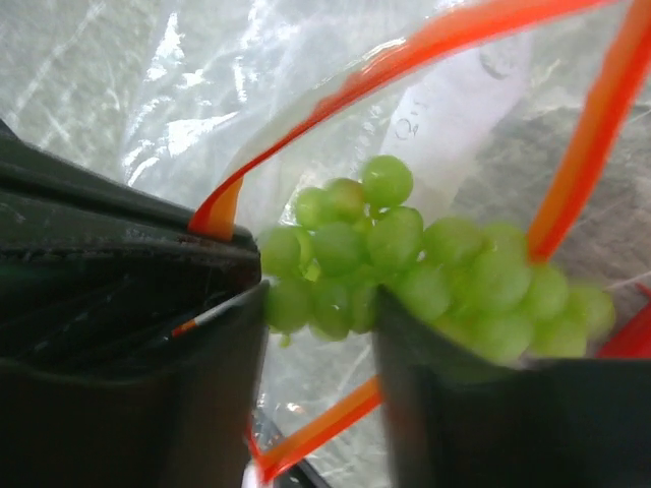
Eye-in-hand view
the spot at pixel column 331, row 276 distance from viewpoint: 131 millimetres
farther target (the spot at pixel column 72, row 96, the spot at pixel column 371, row 21): The spot at pixel column 72, row 96
depth of the spot at pixel column 308, row 258: 132 millimetres
the spot at pixel column 480, row 256 depth: 125 millimetres
the spot at pixel column 276, row 349 z distance from camera: 331 millimetres
the spot at pixel column 305, row 286 camera depth: 130 millimetres
